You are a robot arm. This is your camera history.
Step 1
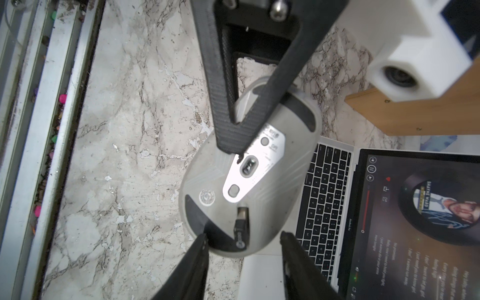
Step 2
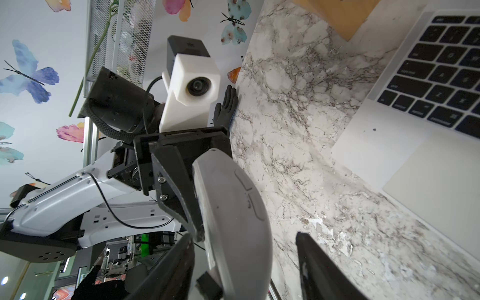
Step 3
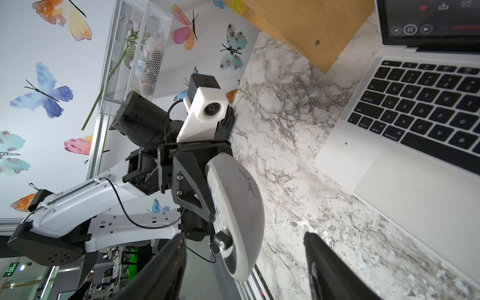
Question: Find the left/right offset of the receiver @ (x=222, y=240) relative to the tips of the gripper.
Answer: Left 1.9 cm.

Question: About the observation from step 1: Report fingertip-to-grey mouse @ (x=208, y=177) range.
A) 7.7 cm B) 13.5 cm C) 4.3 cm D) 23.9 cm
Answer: C

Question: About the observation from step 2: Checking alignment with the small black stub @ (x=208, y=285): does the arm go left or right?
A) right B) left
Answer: B

